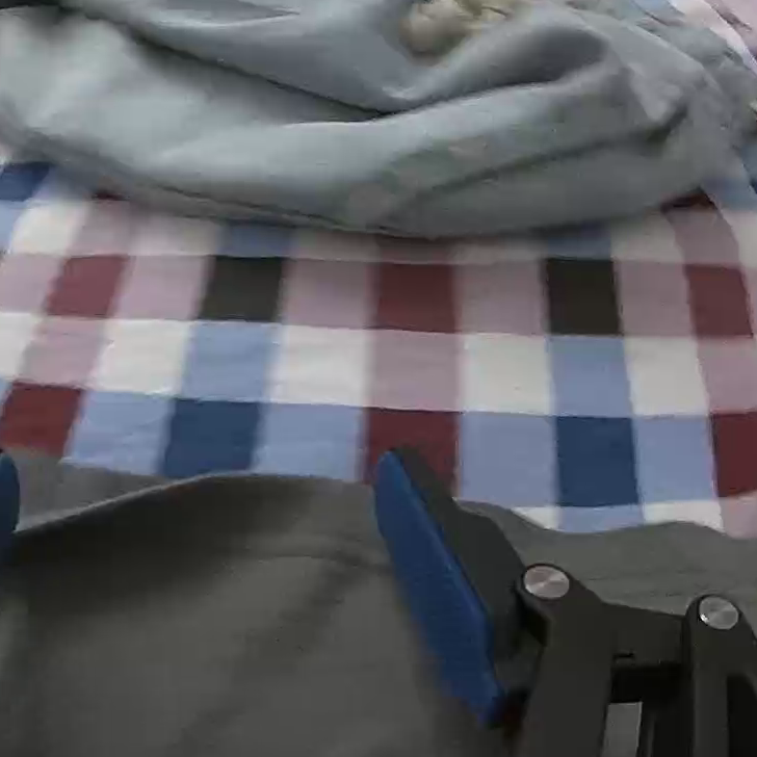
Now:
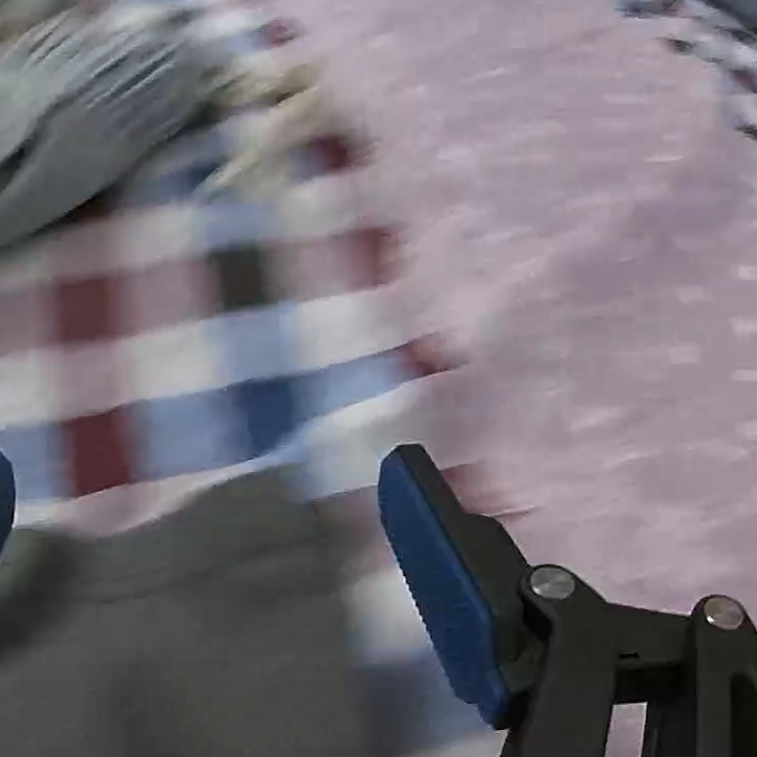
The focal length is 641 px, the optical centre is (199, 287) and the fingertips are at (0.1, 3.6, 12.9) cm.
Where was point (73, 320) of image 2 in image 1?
[707, 311]
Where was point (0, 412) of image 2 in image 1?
[652, 395]
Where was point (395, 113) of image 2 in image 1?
out of view
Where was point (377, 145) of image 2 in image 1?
out of view
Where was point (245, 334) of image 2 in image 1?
out of view
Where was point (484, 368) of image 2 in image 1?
out of view
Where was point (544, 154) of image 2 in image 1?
out of view
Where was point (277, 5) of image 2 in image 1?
[755, 32]
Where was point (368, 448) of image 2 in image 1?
out of view
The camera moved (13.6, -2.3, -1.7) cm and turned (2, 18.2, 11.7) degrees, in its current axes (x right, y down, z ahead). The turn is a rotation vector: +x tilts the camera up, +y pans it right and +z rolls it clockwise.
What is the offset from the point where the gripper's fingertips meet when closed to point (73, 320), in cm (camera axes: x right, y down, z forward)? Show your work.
Same point in image 1: (707, 311)
Lens distortion: too large to triangulate
Depth ~ 19.8 cm
Right of the camera = (x - centre x) * depth / focal length = (73 - 199) * 19.8 / 641 = -3.9 cm
Down from the camera = (y - centre y) * depth / focal length = (320 - 287) * 19.8 / 641 = 1.0 cm
From the fingertips = (right, down, depth) - fingertips = (-3.9, 1.0, 19.8) - (0.1, 3.6, 12.9) = (-4.0, -2.6, 6.9) cm
Between the fingers? no
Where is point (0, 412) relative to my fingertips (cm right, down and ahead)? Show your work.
Same point in image 1: (652, 395)
Lens distortion: too large to triangulate
Depth ~ 18.2 cm
Right of the camera ~ -5.9 cm
Down from the camera ~ 3.7 cm
From the fingertips = (right, down, depth) - fingertips = (-5.9, 3.7, 18.2) - (0.1, 3.6, 12.9) = (-6.0, 0.1, 5.3) cm
Between the fingers? no
